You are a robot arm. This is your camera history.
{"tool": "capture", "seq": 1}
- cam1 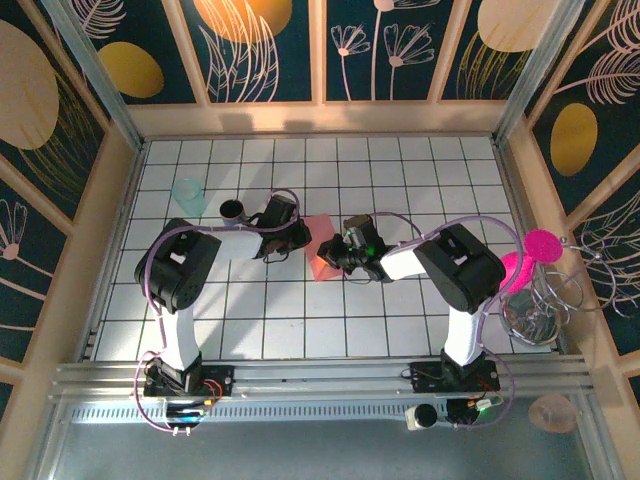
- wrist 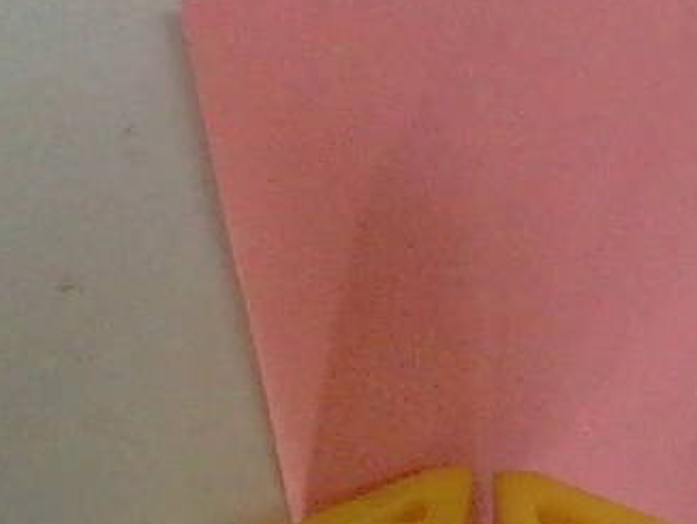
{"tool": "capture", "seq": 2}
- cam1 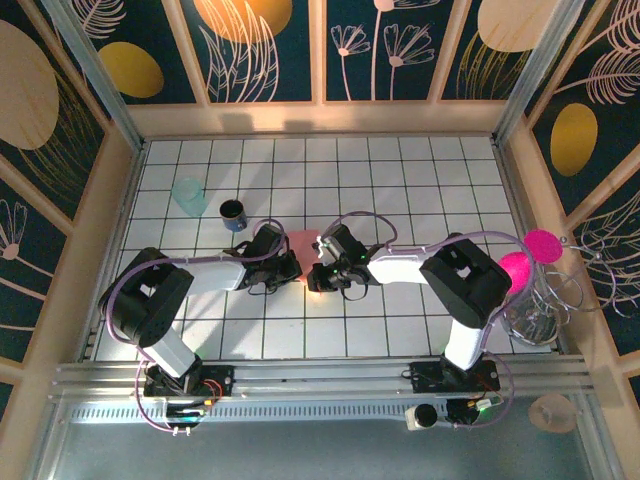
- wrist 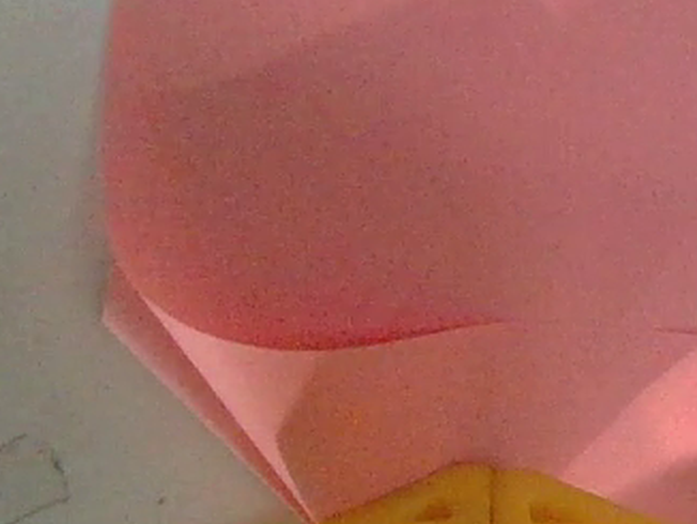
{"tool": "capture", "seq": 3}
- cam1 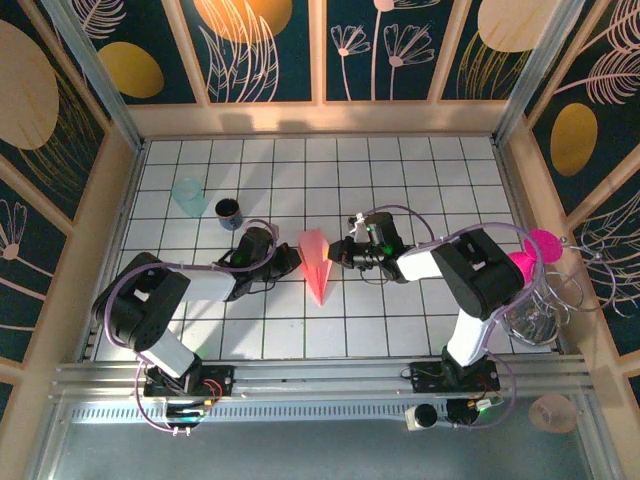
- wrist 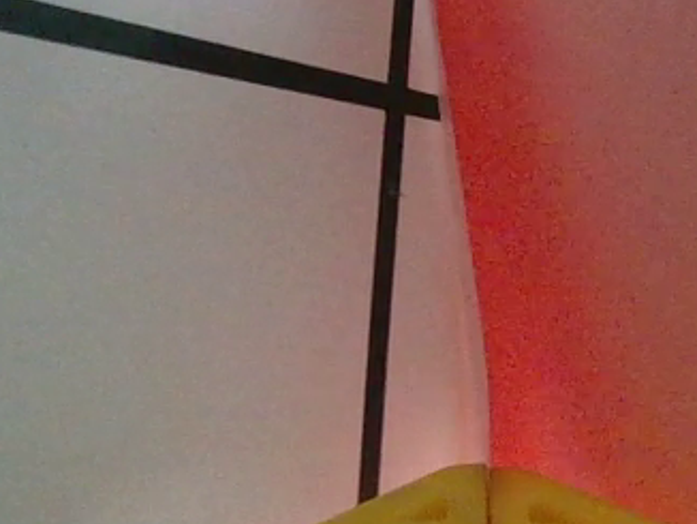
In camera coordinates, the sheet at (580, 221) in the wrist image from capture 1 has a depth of 3.9 inches.
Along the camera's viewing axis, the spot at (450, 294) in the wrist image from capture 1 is 3.6 inches out.
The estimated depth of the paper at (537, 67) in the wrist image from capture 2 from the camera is 3.2 inches.
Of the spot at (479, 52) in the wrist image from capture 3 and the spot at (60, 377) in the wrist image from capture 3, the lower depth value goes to the spot at (60, 377) in the wrist image from capture 3.
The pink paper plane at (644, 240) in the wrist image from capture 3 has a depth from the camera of 4.3 inches.
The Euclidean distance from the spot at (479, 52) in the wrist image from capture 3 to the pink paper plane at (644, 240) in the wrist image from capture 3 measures 1.4 inches.
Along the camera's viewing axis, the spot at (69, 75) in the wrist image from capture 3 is 3.7 inches out.
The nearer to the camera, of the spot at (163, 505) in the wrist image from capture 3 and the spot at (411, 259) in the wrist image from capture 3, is the spot at (163, 505) in the wrist image from capture 3.
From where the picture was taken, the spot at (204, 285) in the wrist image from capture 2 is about 2.9 inches away.
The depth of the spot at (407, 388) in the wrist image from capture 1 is 3.6 inches.
